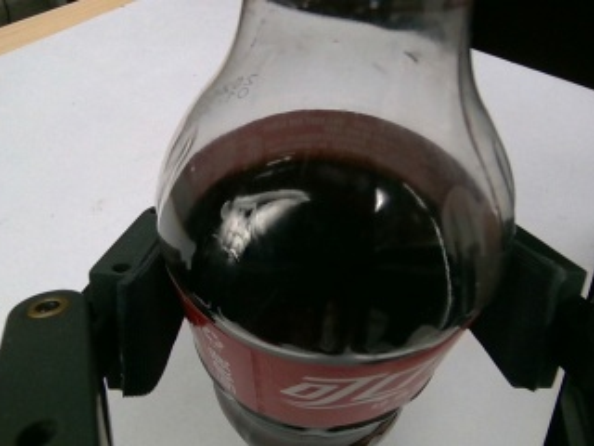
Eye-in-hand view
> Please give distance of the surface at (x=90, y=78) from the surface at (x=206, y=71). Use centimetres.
about 10.2 centimetres
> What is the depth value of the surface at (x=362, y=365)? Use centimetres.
about 6.7 centimetres
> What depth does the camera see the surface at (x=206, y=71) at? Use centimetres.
about 37.0 centimetres
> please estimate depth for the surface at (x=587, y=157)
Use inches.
about 13.1 inches
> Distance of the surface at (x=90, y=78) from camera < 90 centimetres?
yes
